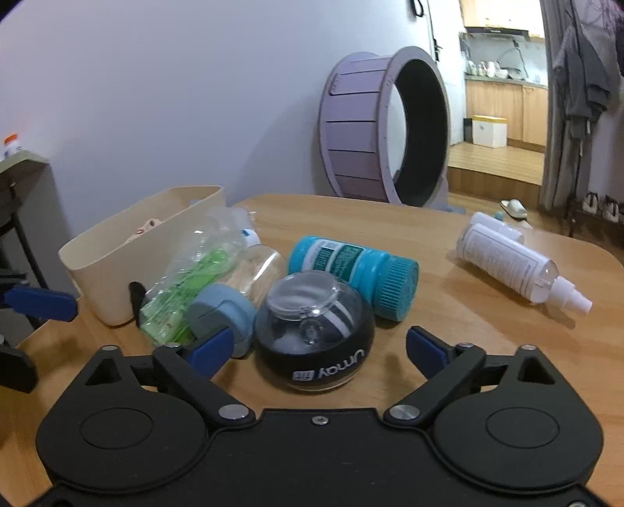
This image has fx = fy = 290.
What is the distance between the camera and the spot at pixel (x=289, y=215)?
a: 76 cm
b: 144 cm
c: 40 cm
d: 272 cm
c
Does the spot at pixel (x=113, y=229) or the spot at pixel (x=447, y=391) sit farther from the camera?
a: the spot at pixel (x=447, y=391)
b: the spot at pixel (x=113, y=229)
b
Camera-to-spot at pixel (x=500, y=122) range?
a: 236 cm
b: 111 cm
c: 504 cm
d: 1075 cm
a
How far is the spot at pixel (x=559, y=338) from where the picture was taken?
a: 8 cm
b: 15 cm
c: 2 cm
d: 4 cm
b
